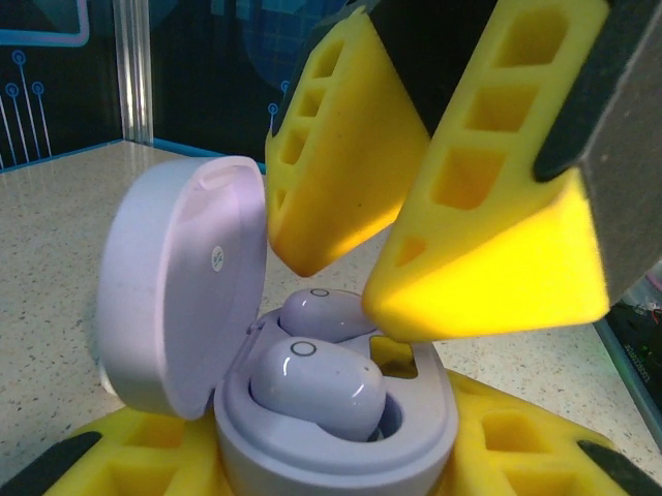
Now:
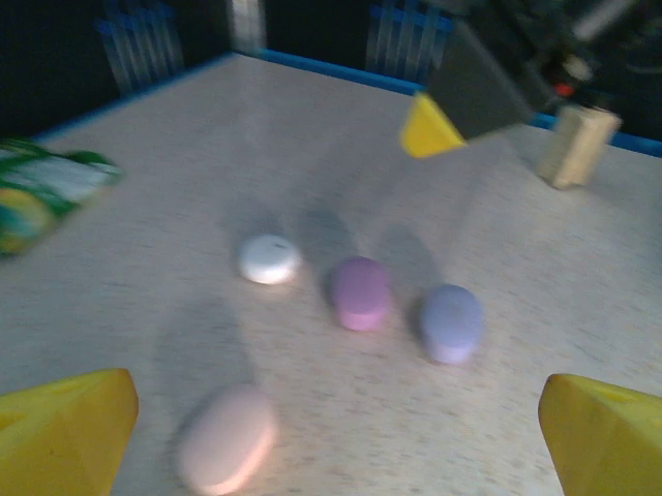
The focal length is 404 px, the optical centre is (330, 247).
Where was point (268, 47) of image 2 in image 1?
[161, 137]
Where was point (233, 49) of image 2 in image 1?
[123, 137]
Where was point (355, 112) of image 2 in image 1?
hidden
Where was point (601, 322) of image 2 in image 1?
hidden
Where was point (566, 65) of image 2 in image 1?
moved
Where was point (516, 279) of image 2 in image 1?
hidden
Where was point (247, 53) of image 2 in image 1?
[139, 141]
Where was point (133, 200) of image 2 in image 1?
out of view
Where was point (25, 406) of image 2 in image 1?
on the gripper
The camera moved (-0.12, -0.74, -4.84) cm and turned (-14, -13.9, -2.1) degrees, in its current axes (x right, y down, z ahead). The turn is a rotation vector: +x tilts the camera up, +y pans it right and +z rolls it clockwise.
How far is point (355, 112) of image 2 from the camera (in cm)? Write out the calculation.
In image 1: hidden, so can't triangulate
Depth ≈ 57.6 cm
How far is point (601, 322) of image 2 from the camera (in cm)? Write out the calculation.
In image 1: hidden, so can't triangulate
Depth ≈ 31.6 cm
